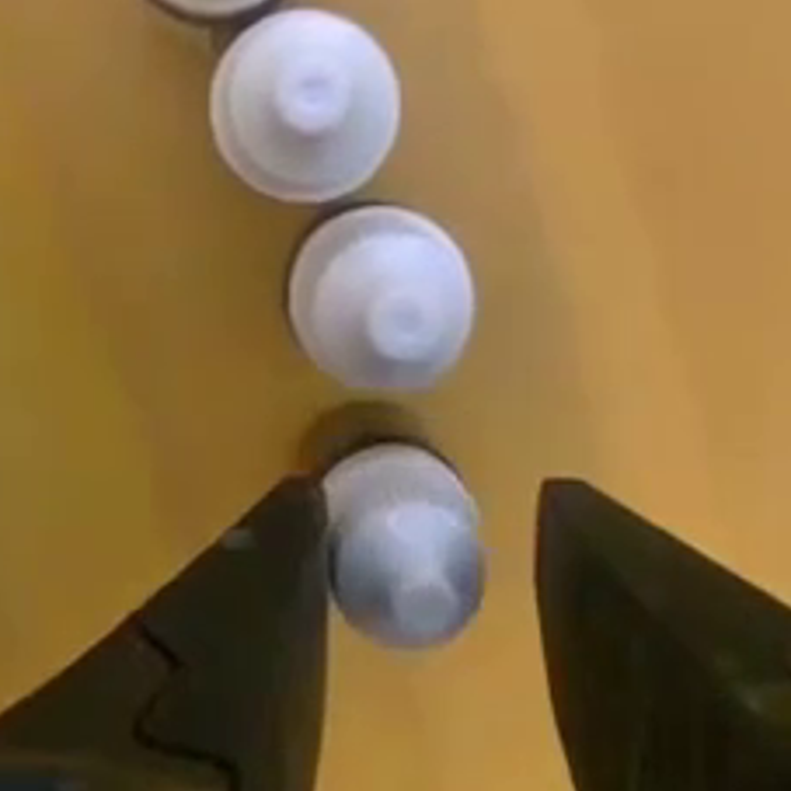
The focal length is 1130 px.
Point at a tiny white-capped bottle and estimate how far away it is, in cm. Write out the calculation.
Location: (304, 92)
Edges: (210, 106), (398, 106)
Span in pixels = 398 − 210 = 188 px
Physical span ≈ 1.6 cm
Depth = focal length × physical span ÷ span in pixels = 1130 × 1.6 ÷ 188 = 9.6 cm
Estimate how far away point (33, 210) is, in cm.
13.4
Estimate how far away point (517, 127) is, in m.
0.138
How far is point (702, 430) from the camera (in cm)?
14.6
